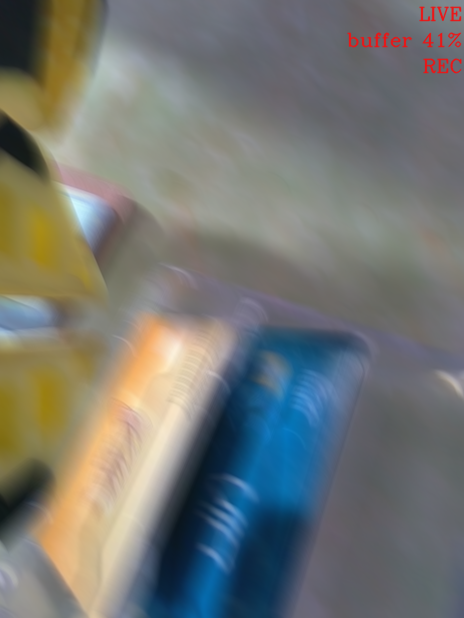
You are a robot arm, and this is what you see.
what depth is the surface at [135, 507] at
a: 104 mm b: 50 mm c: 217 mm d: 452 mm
a
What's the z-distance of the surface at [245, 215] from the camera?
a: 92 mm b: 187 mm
b
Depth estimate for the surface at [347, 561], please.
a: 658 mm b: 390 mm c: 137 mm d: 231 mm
c
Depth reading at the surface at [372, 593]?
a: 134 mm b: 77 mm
a
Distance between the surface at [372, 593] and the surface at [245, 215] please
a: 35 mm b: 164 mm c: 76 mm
b
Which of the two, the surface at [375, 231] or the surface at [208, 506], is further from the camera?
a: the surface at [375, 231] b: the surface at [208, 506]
a
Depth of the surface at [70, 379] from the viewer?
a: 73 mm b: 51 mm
a
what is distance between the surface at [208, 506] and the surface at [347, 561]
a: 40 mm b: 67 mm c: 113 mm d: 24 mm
b
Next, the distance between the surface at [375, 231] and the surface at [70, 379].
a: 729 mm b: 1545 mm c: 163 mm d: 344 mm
c
